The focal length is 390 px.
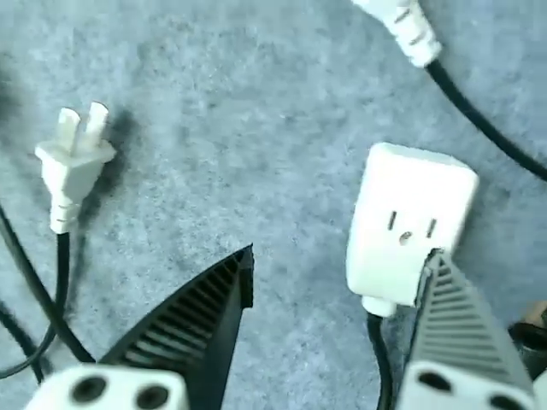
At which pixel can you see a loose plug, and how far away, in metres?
(73, 162), 0.127 metres

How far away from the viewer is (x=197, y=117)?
0.441ft

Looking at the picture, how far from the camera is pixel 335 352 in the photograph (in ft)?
0.539

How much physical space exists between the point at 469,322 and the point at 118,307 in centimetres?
14.2

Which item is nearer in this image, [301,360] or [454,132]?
[454,132]

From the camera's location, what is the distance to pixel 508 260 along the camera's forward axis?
13.8 centimetres

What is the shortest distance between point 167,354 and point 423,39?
10.6cm

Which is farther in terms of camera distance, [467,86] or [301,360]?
[301,360]

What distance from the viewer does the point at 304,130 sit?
0.131 metres

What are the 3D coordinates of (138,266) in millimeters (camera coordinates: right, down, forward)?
(-57, 26, 162)

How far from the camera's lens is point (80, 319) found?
177 millimetres

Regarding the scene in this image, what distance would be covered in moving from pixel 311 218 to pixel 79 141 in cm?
8.5

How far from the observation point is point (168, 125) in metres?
0.137

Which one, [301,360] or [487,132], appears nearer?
[487,132]

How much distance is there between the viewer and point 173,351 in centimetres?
8.6

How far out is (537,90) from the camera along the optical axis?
11.7 centimetres

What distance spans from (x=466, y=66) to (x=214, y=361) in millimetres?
110

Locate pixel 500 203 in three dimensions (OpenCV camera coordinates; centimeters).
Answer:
(7.7, -0.1, 13.1)
